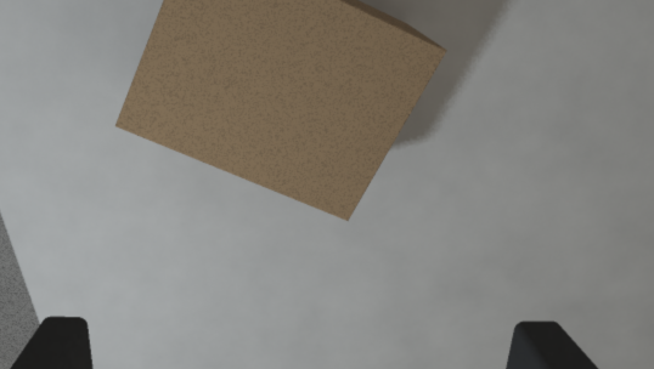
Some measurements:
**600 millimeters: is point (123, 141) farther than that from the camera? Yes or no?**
no

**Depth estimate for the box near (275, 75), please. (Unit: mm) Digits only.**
350

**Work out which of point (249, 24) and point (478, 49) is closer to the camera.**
point (249, 24)

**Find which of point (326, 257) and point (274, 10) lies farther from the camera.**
point (326, 257)

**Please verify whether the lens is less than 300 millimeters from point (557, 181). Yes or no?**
no

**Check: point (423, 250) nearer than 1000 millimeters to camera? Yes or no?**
yes

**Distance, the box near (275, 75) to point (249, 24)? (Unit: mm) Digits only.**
33

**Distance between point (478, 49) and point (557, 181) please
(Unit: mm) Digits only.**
134

